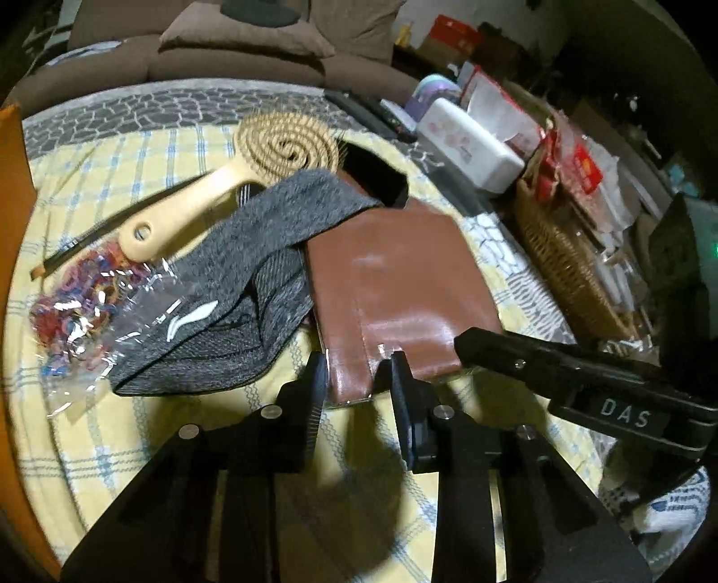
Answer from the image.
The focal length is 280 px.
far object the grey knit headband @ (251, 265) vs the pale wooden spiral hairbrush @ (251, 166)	The pale wooden spiral hairbrush
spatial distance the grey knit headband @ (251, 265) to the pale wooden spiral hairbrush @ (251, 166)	73 mm
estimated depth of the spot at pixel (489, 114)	338 mm
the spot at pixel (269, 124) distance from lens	184 mm
